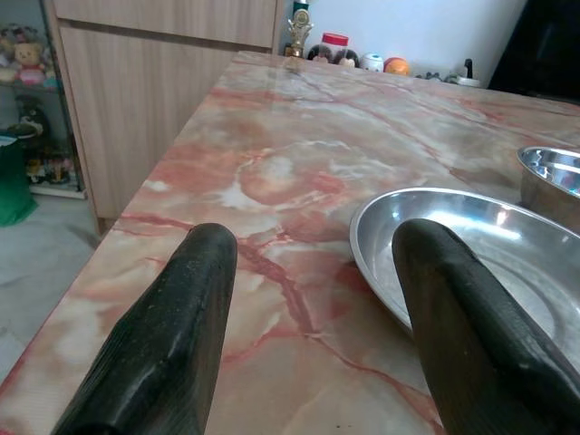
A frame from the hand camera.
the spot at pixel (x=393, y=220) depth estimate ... 27.8 cm.
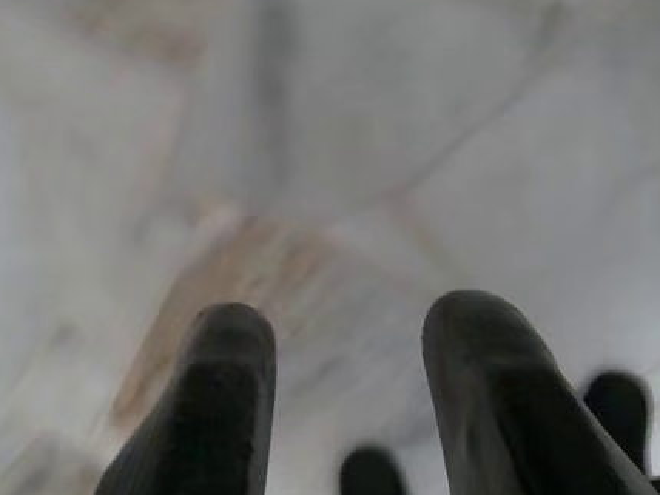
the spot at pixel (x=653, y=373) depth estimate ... 64.9 cm.
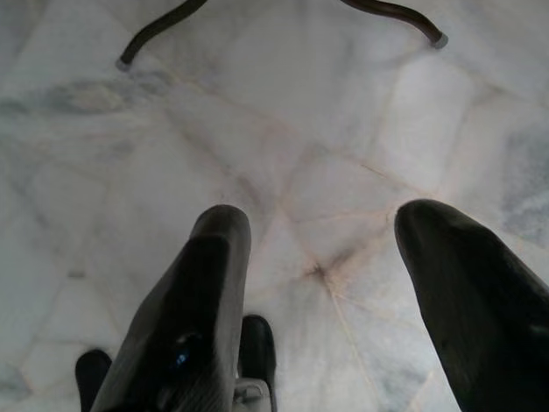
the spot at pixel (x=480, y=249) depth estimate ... 6.9 cm.
